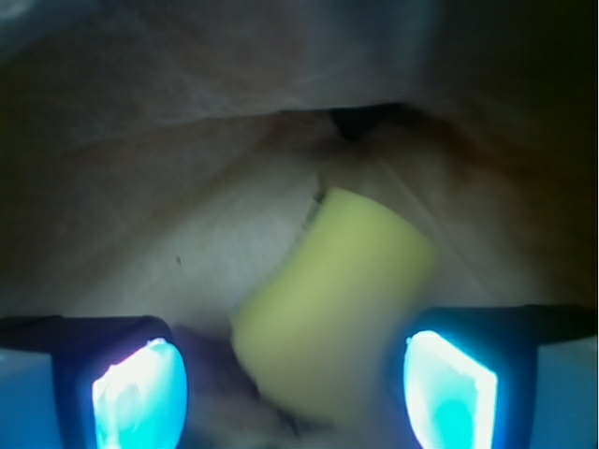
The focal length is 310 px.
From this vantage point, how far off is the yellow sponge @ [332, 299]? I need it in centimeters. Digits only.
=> 7.4
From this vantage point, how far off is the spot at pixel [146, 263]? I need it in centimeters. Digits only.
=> 11.4
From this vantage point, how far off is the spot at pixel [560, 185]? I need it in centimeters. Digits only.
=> 9.7
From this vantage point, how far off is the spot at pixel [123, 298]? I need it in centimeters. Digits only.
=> 11.3
